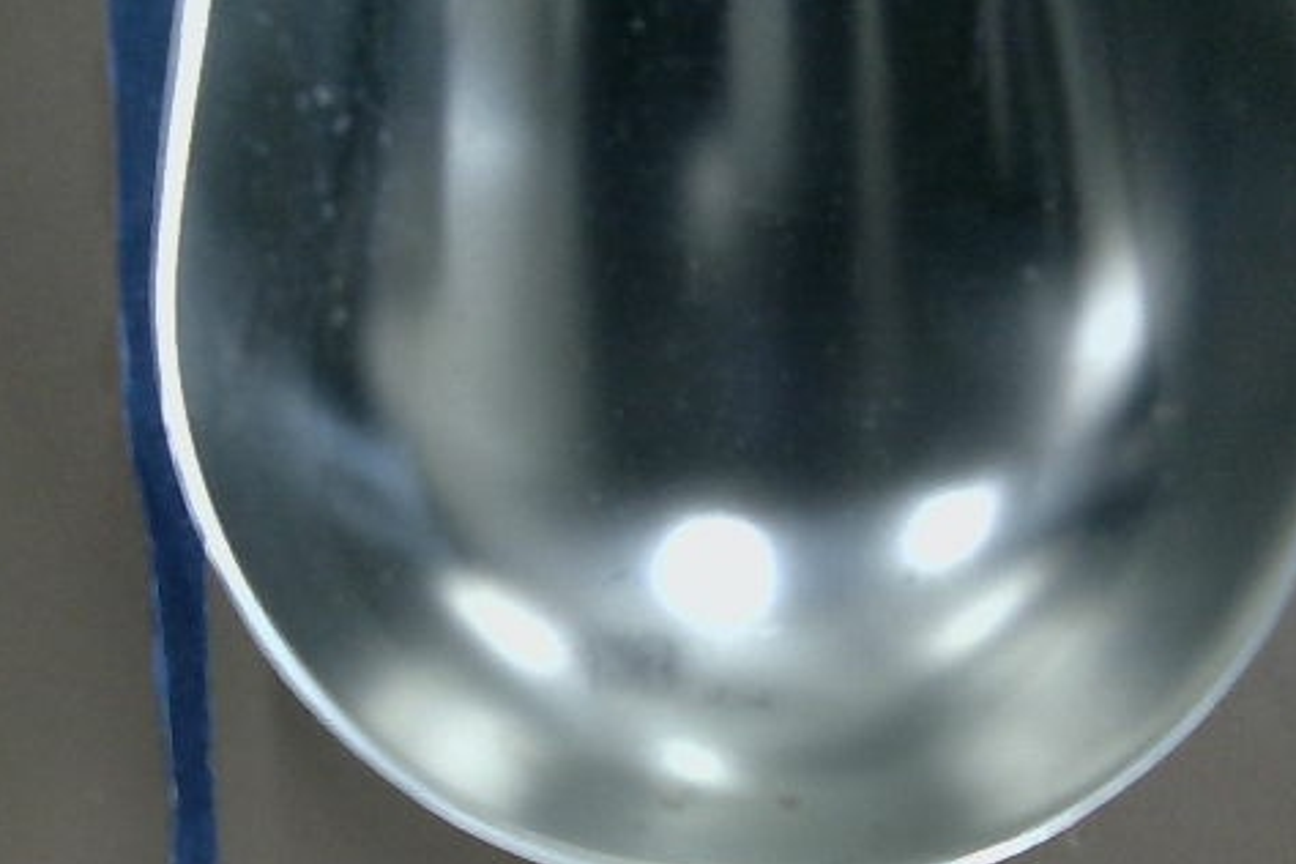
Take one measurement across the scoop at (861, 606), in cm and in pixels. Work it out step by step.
Actual size ~ 9.8 cm
Edges: (239, 606), (1278, 606)
Size in pixels = 1278 - 239 = 1039 px
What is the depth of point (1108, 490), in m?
0.13
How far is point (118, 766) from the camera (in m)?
0.17
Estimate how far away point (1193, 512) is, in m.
0.12
